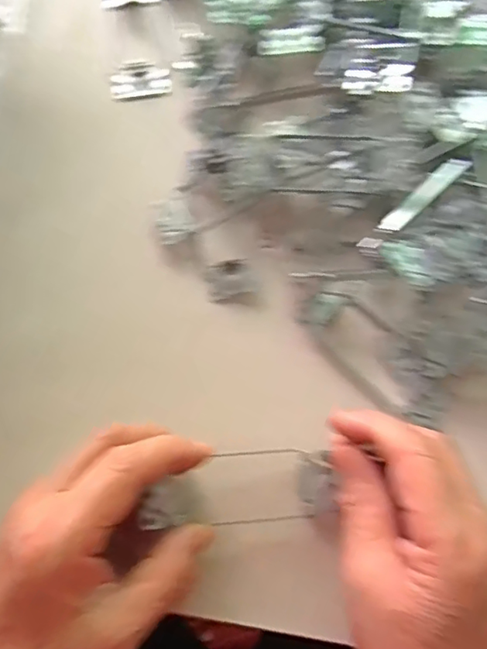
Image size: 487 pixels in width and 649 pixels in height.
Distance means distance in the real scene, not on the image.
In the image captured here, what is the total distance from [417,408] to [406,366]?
0.082 ft

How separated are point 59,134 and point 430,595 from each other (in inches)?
13.41

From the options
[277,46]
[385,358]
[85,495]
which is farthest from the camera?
[277,46]

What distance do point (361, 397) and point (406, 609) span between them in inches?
4.80

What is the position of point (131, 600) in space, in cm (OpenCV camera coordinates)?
(-5.1, 12.6, 25.4)

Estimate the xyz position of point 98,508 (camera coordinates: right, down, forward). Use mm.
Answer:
(-65, 82, 249)

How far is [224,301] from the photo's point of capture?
347 mm

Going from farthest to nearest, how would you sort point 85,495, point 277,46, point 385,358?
point 277,46, point 385,358, point 85,495

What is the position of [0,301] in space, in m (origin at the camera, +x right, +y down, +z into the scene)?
(-0.152, -0.014, 0.346)

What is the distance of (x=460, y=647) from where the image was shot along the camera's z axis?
0.225 meters

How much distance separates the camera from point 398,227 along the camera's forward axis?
0.319 m

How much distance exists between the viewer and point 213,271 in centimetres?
34.2

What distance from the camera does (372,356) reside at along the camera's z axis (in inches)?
13.01

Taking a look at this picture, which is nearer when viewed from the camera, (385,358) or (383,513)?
(383,513)

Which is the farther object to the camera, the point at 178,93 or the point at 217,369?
the point at 178,93

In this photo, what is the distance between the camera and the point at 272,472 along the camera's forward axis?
1.051ft

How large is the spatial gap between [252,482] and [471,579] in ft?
0.414

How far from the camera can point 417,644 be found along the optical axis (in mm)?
229

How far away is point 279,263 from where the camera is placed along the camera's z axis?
0.347 m

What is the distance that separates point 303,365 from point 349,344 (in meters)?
0.031

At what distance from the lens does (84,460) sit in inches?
10.41
